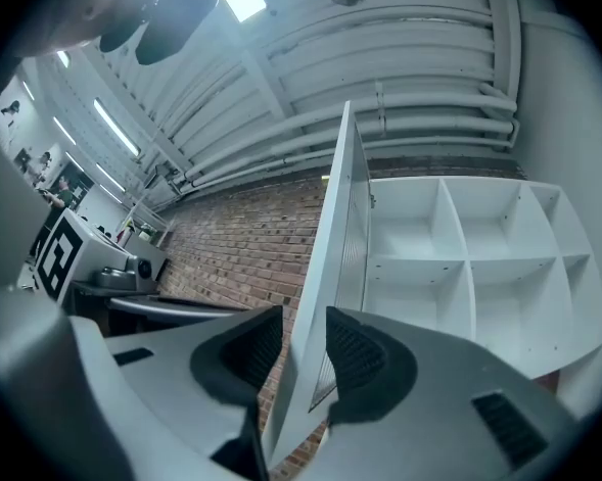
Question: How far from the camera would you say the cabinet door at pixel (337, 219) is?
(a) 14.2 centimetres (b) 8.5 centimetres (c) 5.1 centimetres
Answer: a

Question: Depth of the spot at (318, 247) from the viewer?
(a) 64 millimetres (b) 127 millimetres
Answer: b

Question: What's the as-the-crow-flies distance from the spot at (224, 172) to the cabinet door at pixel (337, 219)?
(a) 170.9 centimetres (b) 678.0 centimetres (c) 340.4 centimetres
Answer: a

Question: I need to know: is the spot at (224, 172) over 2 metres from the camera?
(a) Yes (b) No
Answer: b

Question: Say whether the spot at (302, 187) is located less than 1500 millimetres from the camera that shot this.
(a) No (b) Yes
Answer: b

